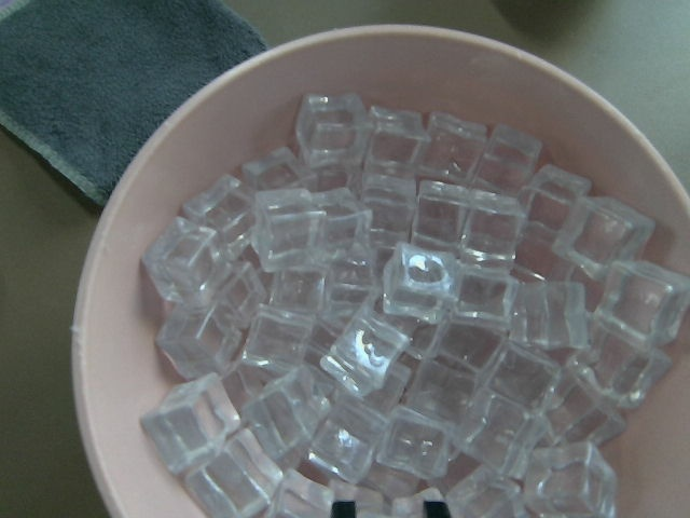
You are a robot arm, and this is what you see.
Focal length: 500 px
Using depth, how far is the pink bowl at pixel [425, 69] from the ice at pixel [188, 426]? Answer in a sentence. The Euclidean distance from the pink bowl at pixel [425, 69] to the ice at pixel [188, 426] measures 15.4 centimeters.
Tell me the width of the ice at pixel [188, 426] in the real world. Answer in a sentence. The real width of the ice at pixel [188, 426] is roughly 2.8 centimeters.
the pink bowl at pixel [425, 69] or the ice at pixel [188, 426] nearer to camera
Answer in a sentence. Of the ice at pixel [188, 426] and the pink bowl at pixel [425, 69], the one nearer the lens is the ice.
